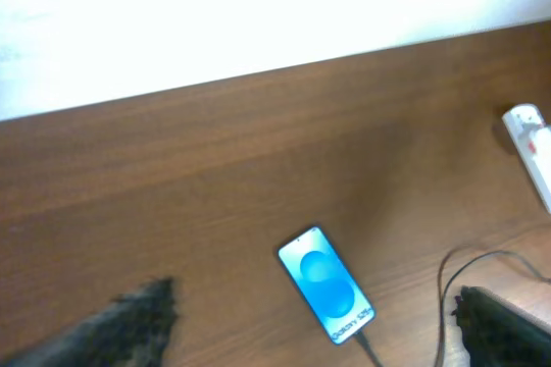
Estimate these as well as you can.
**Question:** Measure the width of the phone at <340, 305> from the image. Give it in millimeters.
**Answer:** 72 millimeters

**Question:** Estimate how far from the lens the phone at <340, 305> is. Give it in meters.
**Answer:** 0.474 meters

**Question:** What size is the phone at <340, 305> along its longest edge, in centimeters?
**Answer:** 15.6 centimeters

